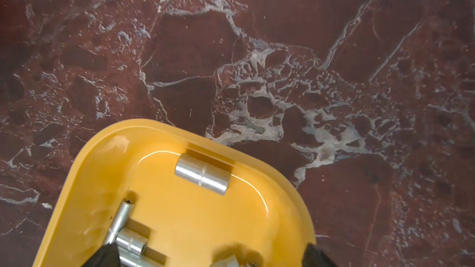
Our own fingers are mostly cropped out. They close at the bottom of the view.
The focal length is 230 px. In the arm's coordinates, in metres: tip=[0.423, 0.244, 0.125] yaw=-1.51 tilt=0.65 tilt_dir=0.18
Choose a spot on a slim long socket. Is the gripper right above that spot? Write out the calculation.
Slim long socket: at (139, 263)
Spot straight below the gripper: (219, 211)
Error right in the picture ~ -0.067 m
Error up in the picture ~ -0.040 m
Picture right, in the arm's axes = (cos(yaw), sin(yaw)) = (cos(-1.51), sin(-1.51)) = (0.061, -0.998)
Picture up, in the arm's axes = (-sin(yaw), cos(yaw)) = (0.998, 0.061)
Move = error right * picture right + error up * picture up = -0.067 * (0.061, -0.998) + (-0.040) * (0.998, 0.061) = (-0.044, 0.064) m
New position = tip + move = (0.423, 0.244) + (-0.044, 0.064) = (0.379, 0.308) m
Length of the move = sqrt((-0.044)**2 + 0.064**2) = 0.078 m
Lined up (within 0.02 m)? 0.078 >= 0.02, so no
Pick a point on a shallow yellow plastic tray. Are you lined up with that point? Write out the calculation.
Shallow yellow plastic tray: at (197, 223)
Spot straight below the gripper: (219, 211)
Error right in the picture ~ -0.019 m
Error up in the picture ~ -0.010 m
Picture right, in the arm's axes = (cos(yaw), sin(yaw)) = (cos(-1.51), sin(-1.51)) = (0.061, -0.998)
Picture up, in the arm's axes = (-sin(yaw), cos(yaw)) = (0.998, 0.061)
Move = error right * picture right + error up * picture up = -0.019 * (0.061, -0.998) + (-0.010) * (0.998, 0.061) = (-0.011, 0.018) m
New position = tip + move = (0.423, 0.244) + (-0.011, 0.018) = (0.412, 0.262) m
Length of the move = sqrt((-0.011)**2 + 0.018**2) = 0.021 m
Lined up (within 0.02 m)? 0.021 >= 0.02, so no
